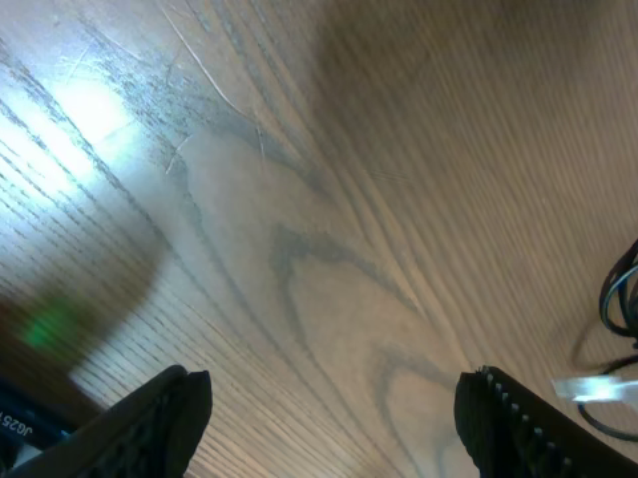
Prompt: depth of pixel (455,237)
I need it in m. No need to be exact. Tell me briefly.
Response: It's about 0.25 meters away.

Prompt: Range to pixel (197,125)? I need it in m. No need to be exact. Tell me briefly.
Response: 0.20 meters from the camera.

Prompt: Tell me if pixel (49,296) is beyond 0.5 meters from the camera. Return a boolean.
Response: false

Prompt: Straight-line distance, pixel (230,158) to pixel (136,363)? I need it in m. No need to be exact. Tell me briefly.
Response: Around 0.13 meters, point to point.

Prompt: Tell me the distance between pixel (363,450) and pixel (197,125). I need it in m. No need to be exact. Tell me briefly.
Response: About 0.26 meters apart.

Prompt: Is the gap between the camera and pixel (626,319) smaller than 0.5 meters? Return a boolean.
Response: true

Prompt: For this image, determine the depth of pixel (363,450). I need it in m. No need to be exact. Tell me briefly.
Response: 0.32 meters.

Prompt: Tell me whether pixel (136,363) is closer to the camera than pixel (230,158). Return a boolean.
Response: false

